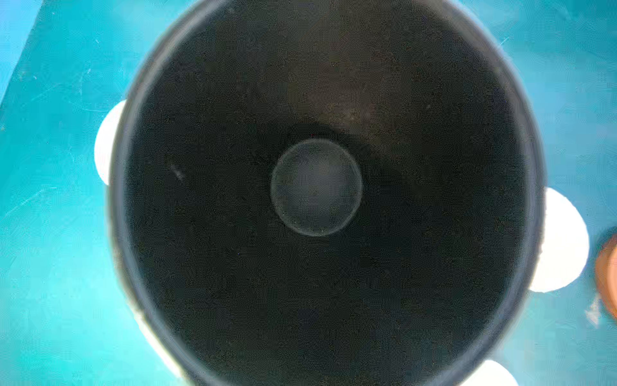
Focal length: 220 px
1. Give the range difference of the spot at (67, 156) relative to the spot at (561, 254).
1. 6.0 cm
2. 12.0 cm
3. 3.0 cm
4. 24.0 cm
1. 6.0 cm
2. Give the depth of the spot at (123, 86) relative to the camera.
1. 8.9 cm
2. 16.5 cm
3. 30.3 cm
3. 30.3 cm
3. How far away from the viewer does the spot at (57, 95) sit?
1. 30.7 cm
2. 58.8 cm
1. 30.7 cm
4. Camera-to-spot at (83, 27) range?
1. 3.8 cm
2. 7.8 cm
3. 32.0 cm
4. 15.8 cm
3. 32.0 cm
